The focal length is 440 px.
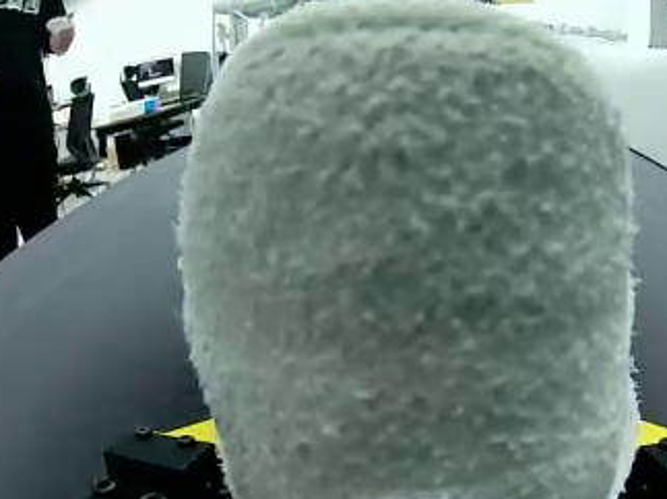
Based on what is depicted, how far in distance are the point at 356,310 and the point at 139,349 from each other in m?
0.177

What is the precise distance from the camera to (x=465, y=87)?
0.154 feet

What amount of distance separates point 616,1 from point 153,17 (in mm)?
5217

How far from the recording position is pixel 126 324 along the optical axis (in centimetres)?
21.5

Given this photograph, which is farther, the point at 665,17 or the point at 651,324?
the point at 665,17

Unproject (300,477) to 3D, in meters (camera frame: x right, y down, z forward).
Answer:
(-0.006, 0.033, 0.057)

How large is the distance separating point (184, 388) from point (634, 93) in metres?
0.581

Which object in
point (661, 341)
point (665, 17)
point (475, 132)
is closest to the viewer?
point (475, 132)

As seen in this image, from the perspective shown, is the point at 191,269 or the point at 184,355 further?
the point at 184,355

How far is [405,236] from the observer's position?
5.0cm

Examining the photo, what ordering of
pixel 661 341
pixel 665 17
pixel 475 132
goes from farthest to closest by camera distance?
pixel 665 17
pixel 661 341
pixel 475 132

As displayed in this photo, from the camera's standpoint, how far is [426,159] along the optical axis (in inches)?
1.92

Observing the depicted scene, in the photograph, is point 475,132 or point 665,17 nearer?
point 475,132

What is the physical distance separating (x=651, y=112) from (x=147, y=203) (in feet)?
1.900

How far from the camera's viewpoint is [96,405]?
0.159 m

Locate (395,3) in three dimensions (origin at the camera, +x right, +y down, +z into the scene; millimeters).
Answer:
(7, -32, 50)

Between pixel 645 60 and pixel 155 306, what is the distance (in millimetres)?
565

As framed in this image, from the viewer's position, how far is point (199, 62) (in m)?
2.101

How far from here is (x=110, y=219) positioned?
1.267ft

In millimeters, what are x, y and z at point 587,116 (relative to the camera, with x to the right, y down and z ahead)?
(32, -18, 47)

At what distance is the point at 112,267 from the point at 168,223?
79mm

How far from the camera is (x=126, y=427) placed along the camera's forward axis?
5.75 inches

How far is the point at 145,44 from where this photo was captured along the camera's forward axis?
4.548 meters
